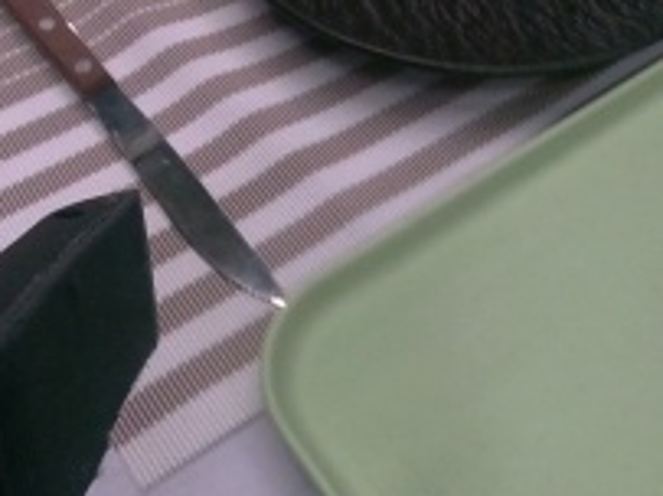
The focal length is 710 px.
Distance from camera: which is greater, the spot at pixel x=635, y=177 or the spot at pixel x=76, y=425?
The spot at pixel x=635, y=177
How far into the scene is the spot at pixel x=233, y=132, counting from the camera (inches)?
9.9 in
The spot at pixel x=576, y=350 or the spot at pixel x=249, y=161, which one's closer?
The spot at pixel x=576, y=350
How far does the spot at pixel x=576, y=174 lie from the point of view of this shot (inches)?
9.3 in
